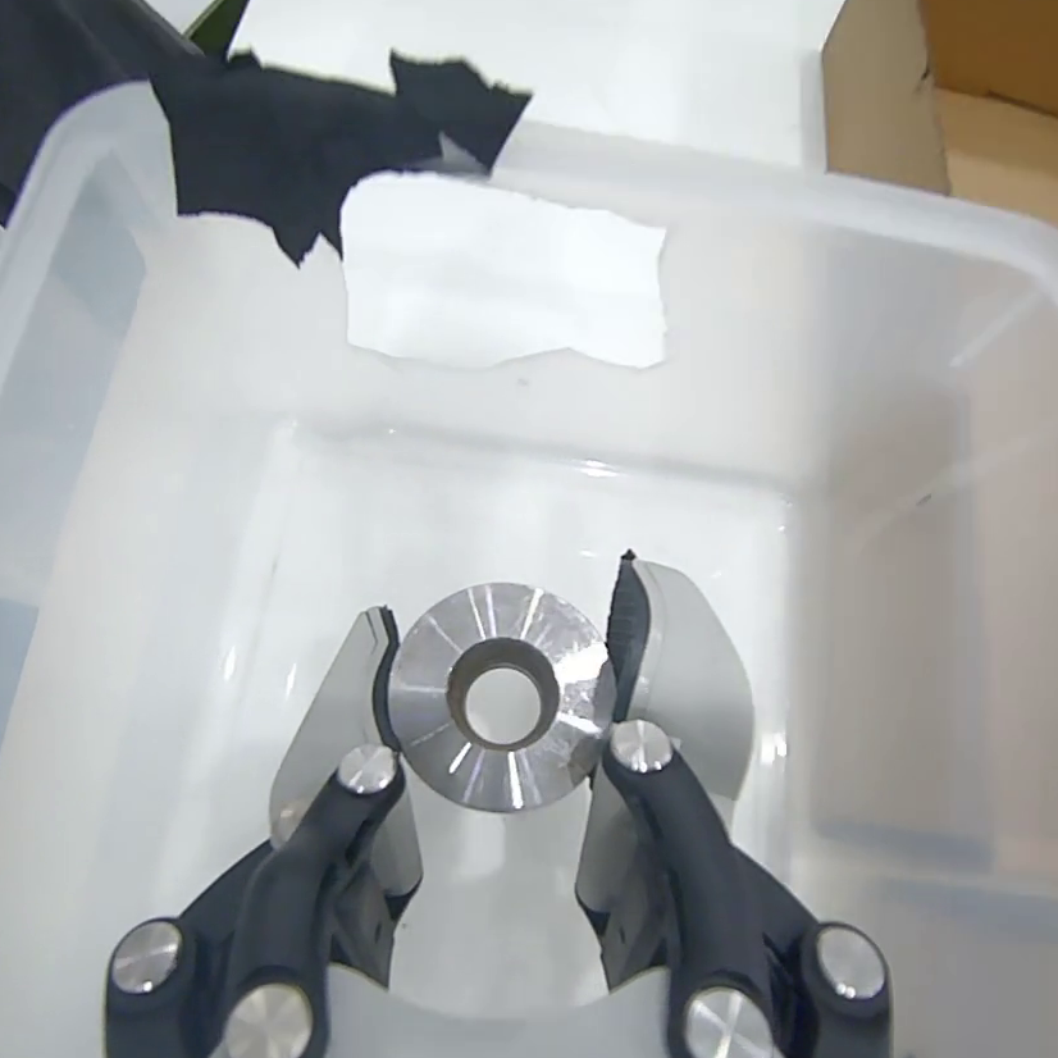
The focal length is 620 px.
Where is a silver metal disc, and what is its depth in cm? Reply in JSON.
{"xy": [487, 629], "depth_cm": 11.3}
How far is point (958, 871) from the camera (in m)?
0.120
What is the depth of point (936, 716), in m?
0.133
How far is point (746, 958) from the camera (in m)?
0.064
